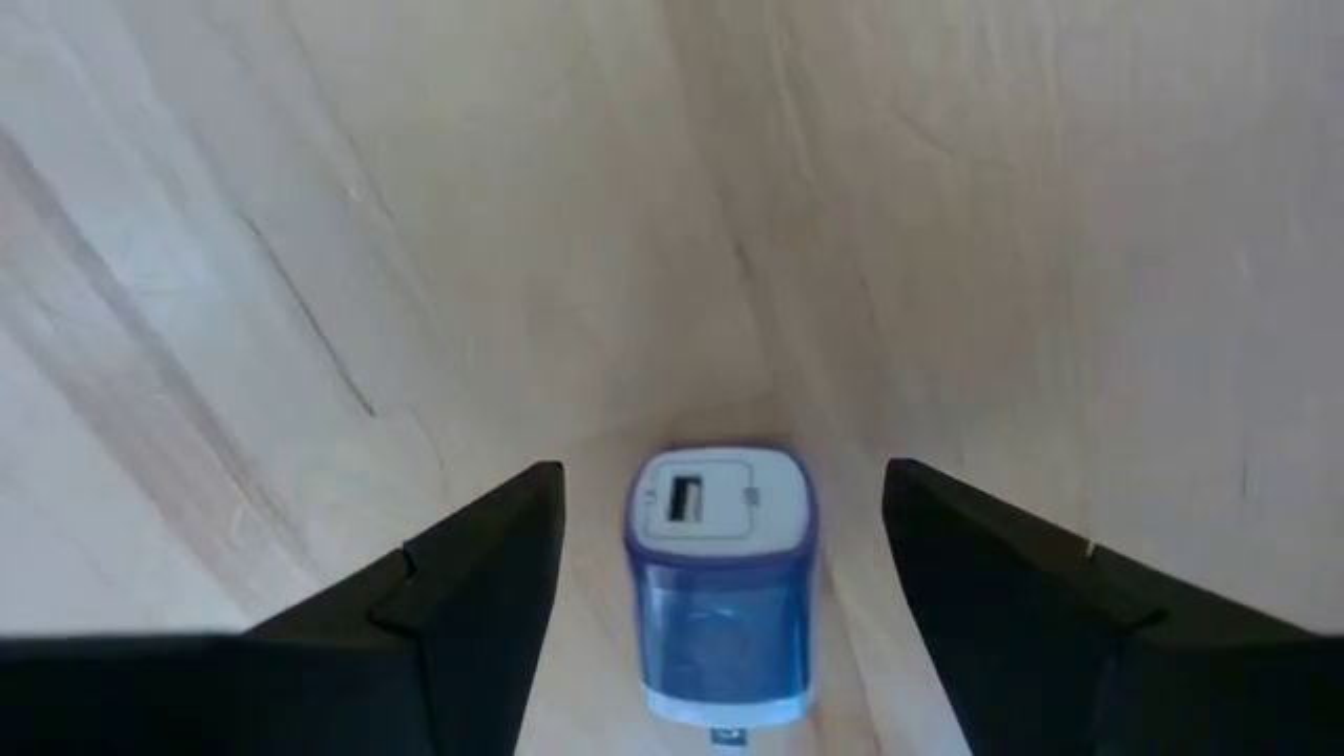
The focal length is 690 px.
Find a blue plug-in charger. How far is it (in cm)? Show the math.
Position in the image: (721, 513)
Endpoints: (637, 596), (809, 596)
Span in the image = 809 - 637 = 172 px
Physical span ≈ 2.5 cm
Distance = focal length * physical span / span in the image = 690 * 2.5 / 172 = 10.0 cm
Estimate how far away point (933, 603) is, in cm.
9.1
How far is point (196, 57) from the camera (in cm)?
9.1
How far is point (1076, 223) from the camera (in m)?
0.10
